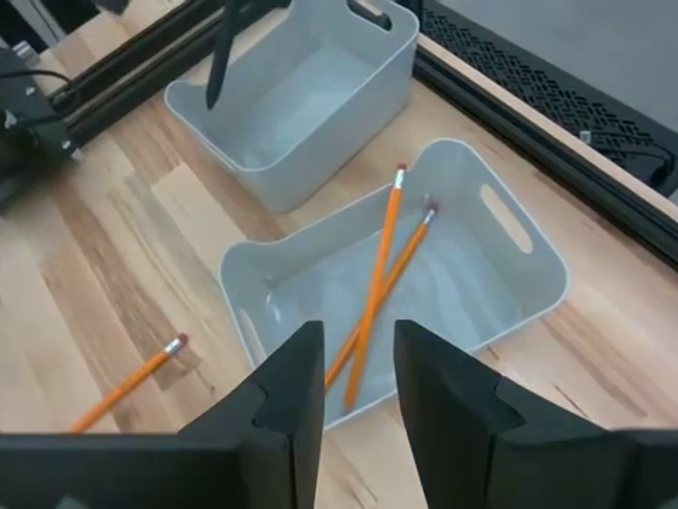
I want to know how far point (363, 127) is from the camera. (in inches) 15.9
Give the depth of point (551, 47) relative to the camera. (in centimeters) 157.0
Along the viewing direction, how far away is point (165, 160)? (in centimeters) 45.9
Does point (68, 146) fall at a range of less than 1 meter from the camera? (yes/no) yes
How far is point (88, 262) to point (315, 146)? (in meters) 0.246
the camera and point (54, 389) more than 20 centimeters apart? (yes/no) yes
